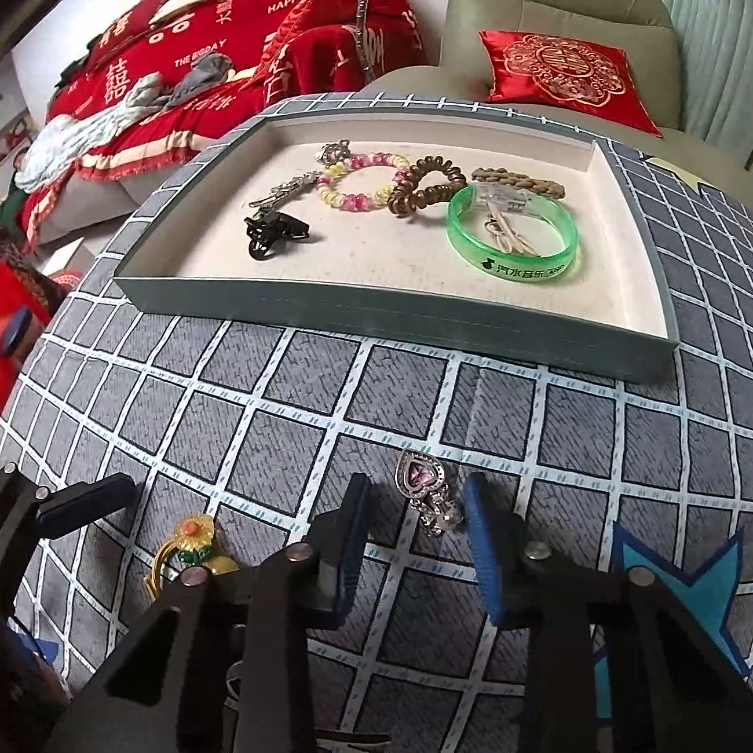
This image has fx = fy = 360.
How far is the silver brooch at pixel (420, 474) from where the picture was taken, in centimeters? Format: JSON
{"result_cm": 13}

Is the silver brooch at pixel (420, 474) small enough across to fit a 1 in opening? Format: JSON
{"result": true}

